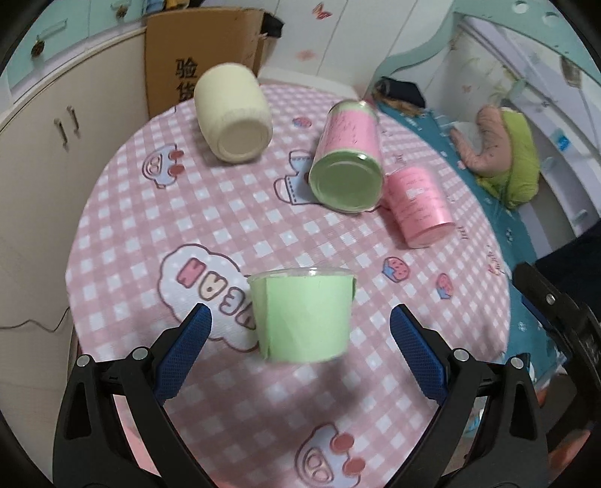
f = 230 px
A hand sweeping in sideways from the left side of the frame would come level with which one first, the green cup at (x=301, y=307) or the pink cup at (x=414, y=195)?
the green cup
From the camera's perspective, is 'to the right of the pink cup at (x=414, y=195)' a wrong description of where the green cup at (x=301, y=307) is?
yes
Moving straight at a fixed speed, which of the green lid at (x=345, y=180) or the green cup at (x=301, y=307) would take the camera fewer seconds to touch?
the green cup
To crop the green cup at (x=301, y=307) out of the photo while keeping the pink cup at (x=414, y=195), which edge should you trim from: bottom or top?
bottom
Assuming identical actual sizes, which would cover fewer pixels: the green cup at (x=301, y=307) or the pink cup at (x=414, y=195)?
the pink cup
